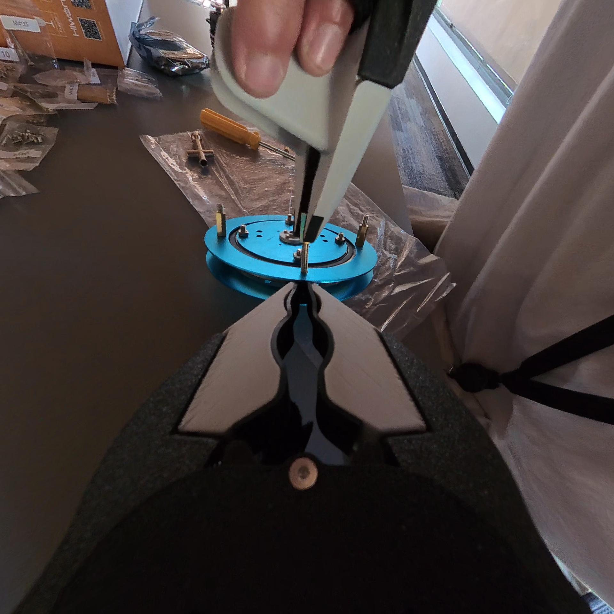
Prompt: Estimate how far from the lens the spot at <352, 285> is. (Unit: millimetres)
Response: Its depth is about 162 millimetres.

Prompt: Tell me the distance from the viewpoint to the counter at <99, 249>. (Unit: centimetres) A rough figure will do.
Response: I'd say 19 centimetres.

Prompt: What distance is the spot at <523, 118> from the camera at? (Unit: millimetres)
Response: I'd say 187 millimetres.

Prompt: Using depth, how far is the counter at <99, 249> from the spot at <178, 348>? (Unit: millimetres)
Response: It's about 101 millimetres.

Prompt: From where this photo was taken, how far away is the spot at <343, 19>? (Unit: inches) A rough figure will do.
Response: It's roughly 3 inches from the lens.

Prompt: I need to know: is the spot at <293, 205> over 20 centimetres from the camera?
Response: Yes.

